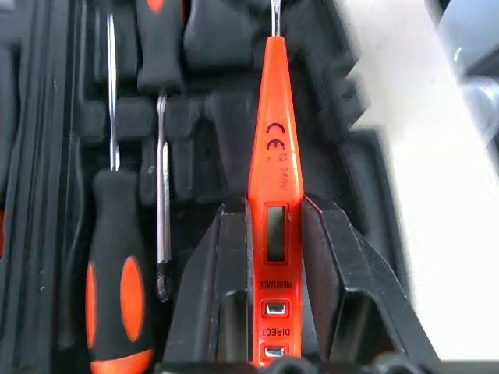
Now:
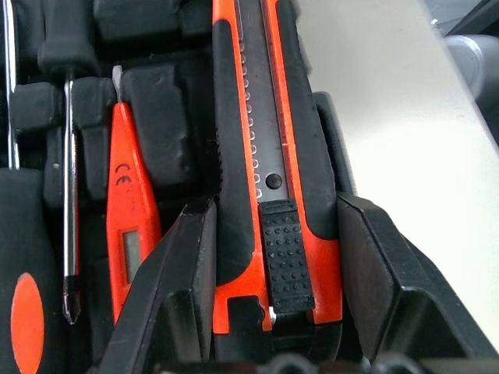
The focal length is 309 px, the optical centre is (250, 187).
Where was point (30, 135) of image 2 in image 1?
[127, 141]
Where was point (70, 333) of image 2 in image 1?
[161, 308]
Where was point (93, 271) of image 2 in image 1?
[179, 259]
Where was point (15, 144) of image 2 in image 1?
[117, 149]
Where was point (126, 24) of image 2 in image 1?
[208, 55]
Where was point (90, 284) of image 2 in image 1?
[175, 270]
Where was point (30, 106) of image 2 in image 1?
[131, 118]
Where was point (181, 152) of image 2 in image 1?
hidden
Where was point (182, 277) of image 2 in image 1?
on the gripper
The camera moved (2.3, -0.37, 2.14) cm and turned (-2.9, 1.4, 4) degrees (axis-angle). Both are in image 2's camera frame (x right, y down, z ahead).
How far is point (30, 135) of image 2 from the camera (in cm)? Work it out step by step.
Match in image 1: (127, 141)
Lens distortion: small
Without the rotation = (127, 141) rotated by (2.9, -1.4, -4) degrees = (114, 133)
Disparity in x = 114 − 30 = 84 px
Pixels from centre = 114 − 250 = -136 px
Depth = (focal length × move right − pixels from centre × move ahead) / disparity = (309 × 2.3 − (-136) × 2.14) / 84 = (710.7 − (-291.04)) / 84 = 1001.74 / 84 = 11.9 cm
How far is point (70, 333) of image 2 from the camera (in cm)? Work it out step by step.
Match in image 1: (161, 308)
Lens distortion: small
Without the rotation = (161, 308) rotated by (2.9, -1.4, -4) degrees = (163, 297)
Disparity in x = 163 − 70 = 93 px
Pixels from centre = 163 − 250 = -87 px
Depth = (focal length × move right − pixels from centre × move ahead) / disparity = (309 × 2.3 − (-87) × 2.14) / 93 = (710.7 − (-186.18)) / 93 = 896.88 / 93 = 9.6 cm
